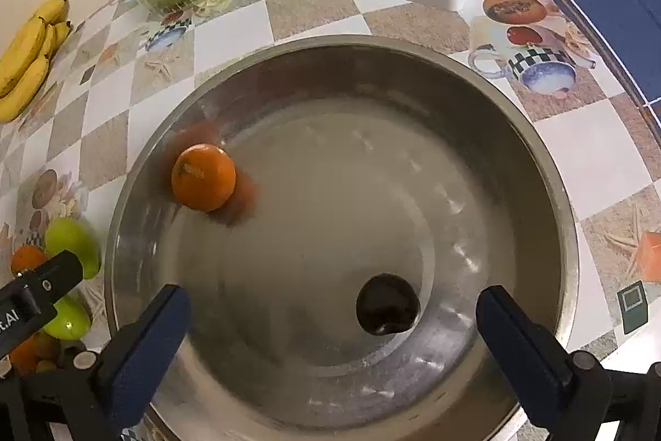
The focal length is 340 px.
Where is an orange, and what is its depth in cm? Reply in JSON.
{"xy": [203, 177], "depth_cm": 16.7}
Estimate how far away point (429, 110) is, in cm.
17.2
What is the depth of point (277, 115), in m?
0.199
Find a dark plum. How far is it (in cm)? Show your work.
Pixel: (388, 304)
Opposite edges: (355, 310), (418, 298)
Apparent span = √((418 - 355)² + (310 - 298)²) = 64 px
Physical span ≈ 2.7 cm
Distance from the camera = focal length · physical span / apparent span = 340 · 2.7 / 64 = 14.3 cm
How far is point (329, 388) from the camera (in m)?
0.146
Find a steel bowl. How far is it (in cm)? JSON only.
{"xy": [543, 165], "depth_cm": 12.6}
